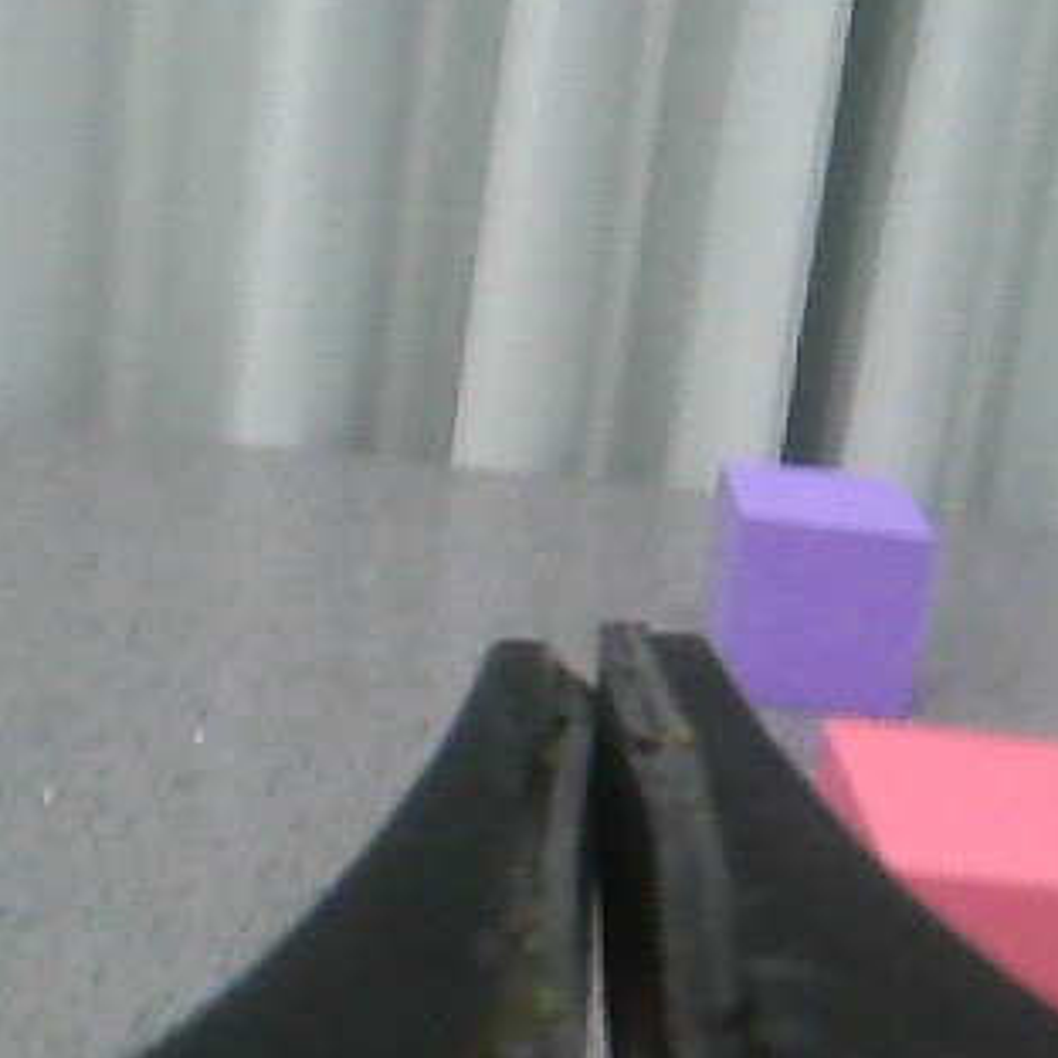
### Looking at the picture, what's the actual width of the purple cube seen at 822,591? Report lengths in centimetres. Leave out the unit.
6.6

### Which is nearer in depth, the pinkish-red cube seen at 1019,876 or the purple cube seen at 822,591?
pinkish-red cube

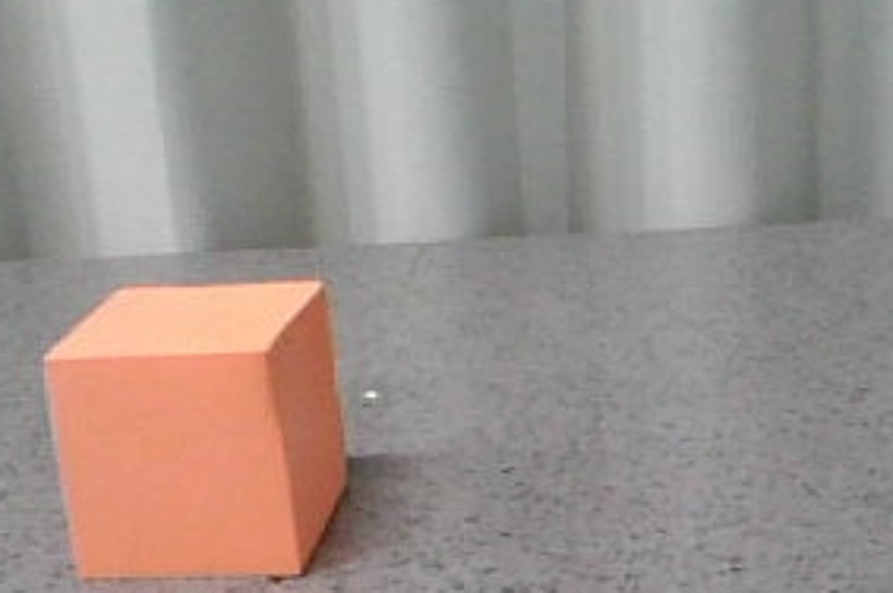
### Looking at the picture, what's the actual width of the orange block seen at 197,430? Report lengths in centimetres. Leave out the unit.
8.2

